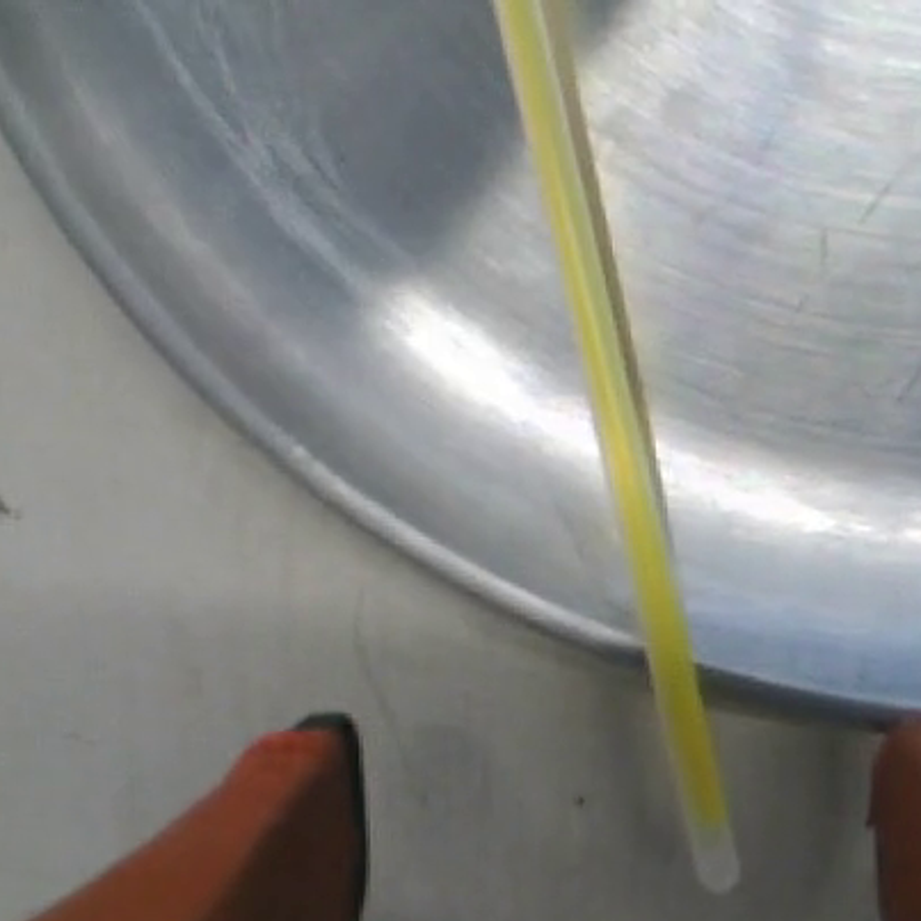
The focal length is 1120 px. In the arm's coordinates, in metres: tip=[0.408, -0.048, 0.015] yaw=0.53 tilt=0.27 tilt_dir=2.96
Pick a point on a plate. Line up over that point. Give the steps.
Plate: pixel (348, 490)
Going straight down, the gripper lands at: (662, 728)
Gap right in the image ≈ -0.038 m
Gap up in the image ≈ 0.029 m
Image right, in the arm's axes = (cos(yaw), sin(yaw)) = (cos(0.53), sin(0.53)) = (0.863, 0.506)
Image up, in the arm's axes = (-sin(yaw), cos(yaw)) = (-0.506, 0.863)
Move = gap right * image right + gap up * image up = -0.038 * (0.863, 0.506) + 0.029 * (-0.506, 0.863) = (-0.047, 0.006) m
Target = tip + move = (0.408, -0.048) + (-0.047, 0.006) = (0.361, -0.042) m
Distance to move = sqrt((-0.047)^2 + 0.006^2) = 0.047 m
Already lined up (within 0.02 m)? 0.047 >= 0.02, so no
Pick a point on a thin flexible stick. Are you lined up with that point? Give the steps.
Thin flexible stick: pixel (615, 412)
Going straight down, the gripper lands at: (662, 728)
Gap right in the image ≈ -0.006 m
Gap up in the image ≈ 0.039 m
Image right, in the arm's axes = (cos(yaw), sin(yaw)) = (cos(0.53), sin(0.53)) = (0.863, 0.506)
Image up, in the arm's axes = (-sin(yaw), cos(yaw)) = (-0.506, 0.863)
Move = gap right * image right + gap up * image up = -0.006 * (0.863, 0.506) + 0.039 * (-0.506, 0.863) = (-0.025, 0.031) m
Target = tip + move = (0.408, -0.048) + (-0.025, 0.031) = (0.383, -0.017) m
Distance to move = sqrt((-0.025)^2 + 0.031^2) = 0.040 m
Lined up (within 0.02 m)? 0.040 >= 0.02, so no
